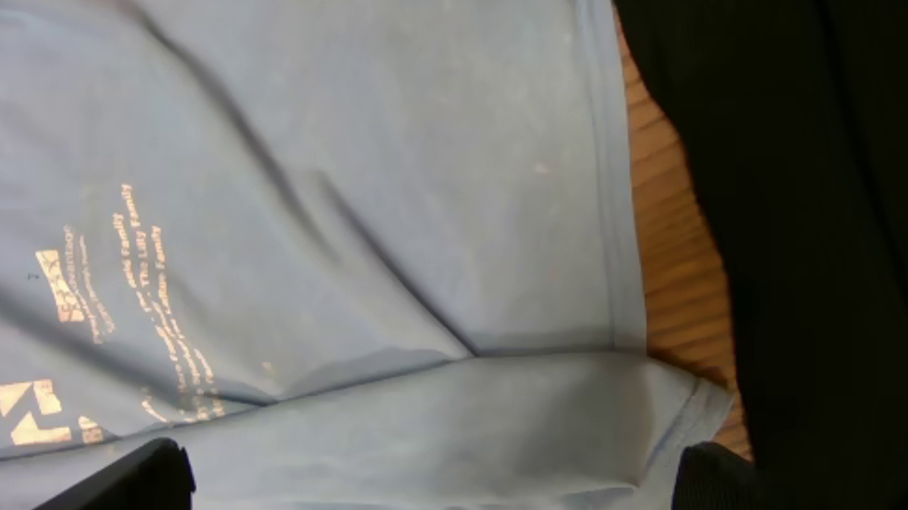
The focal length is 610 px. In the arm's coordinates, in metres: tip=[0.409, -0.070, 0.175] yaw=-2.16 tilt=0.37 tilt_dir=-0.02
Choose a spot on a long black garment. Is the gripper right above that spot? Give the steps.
Long black garment: at (830, 32)
Spot straight below the gripper: (517, 284)
Gap right in the picture ≈ 0.111 m
Gap up in the picture ≈ 0.101 m
Picture right, in the arm's axes = (cos(yaw), sin(yaw)) = (cos(-2.16), sin(-2.16)) = (-0.556, -0.831)
Picture up, in the arm's axes = (-sin(yaw), cos(yaw)) = (0.831, -0.556)
Move = gap right × picture right + gap up × picture up = 0.111 × (-0.556, -0.831) + 0.101 × (0.831, -0.556) = (0.022, -0.148) m
New position = tip + move = (0.409, -0.070) + (0.022, -0.148) = (0.431, -0.218) m
Distance to move = √(0.022² + (-0.148)²) = 0.150 m
Lined up (within 0.02 m)? 0.150 ≥ 0.02, so no
